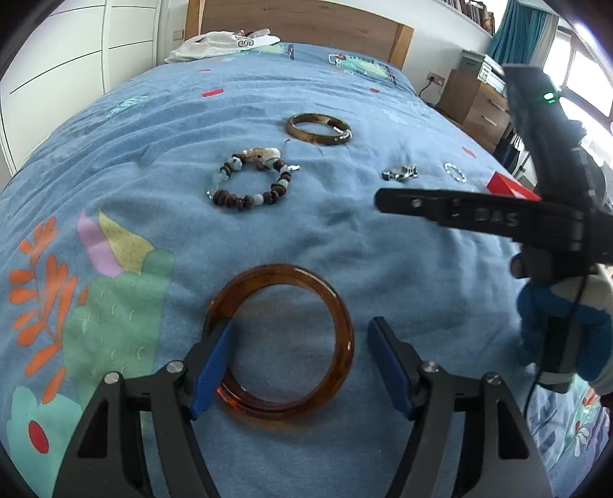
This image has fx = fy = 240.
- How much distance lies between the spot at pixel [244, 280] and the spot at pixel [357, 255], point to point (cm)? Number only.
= 7
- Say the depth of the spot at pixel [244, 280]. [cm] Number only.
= 12
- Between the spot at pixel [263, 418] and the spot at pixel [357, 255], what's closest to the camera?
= spot at pixel [263, 418]
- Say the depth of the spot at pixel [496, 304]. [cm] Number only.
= 14
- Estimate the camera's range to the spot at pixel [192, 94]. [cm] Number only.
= 28
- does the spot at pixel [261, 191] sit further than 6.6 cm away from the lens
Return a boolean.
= True
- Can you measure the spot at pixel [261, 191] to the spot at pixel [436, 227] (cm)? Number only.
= 14
